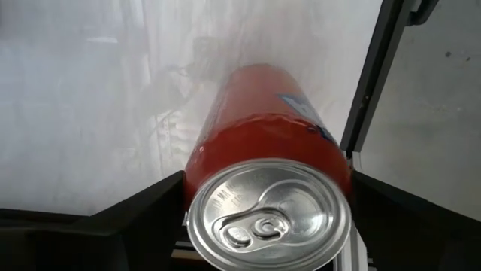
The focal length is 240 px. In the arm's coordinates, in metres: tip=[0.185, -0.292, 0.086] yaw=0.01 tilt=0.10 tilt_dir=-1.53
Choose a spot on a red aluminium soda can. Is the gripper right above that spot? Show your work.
Red aluminium soda can: at (267, 183)
Where the gripper would land: (265, 180)
Error right in the picture ≈ -0.001 m
Error up in the picture ≈ 0.013 m
Picture right, in the arm's axes = (cos(yaw), sin(yaw)) = (cos(0.01), sin(0.01)) = (1.000, 0.010)
Picture up, in the arm's axes = (-sin(yaw), cos(yaw)) = (-0.010, 1.000)
Move = error right × picture right + error up × picture up = -0.001 × (1.000, 0.010) + 0.013 × (-0.010, 1.000) = (-0.001, 0.013) m
New position = tip + move = (0.185, -0.292) + (-0.001, 0.013) = (0.184, -0.279) m
Length of the move = √((-0.001)² + 0.013²) = 0.013 m
Lined up (within 0.02 m)? 0.013 < 0.02, so yes
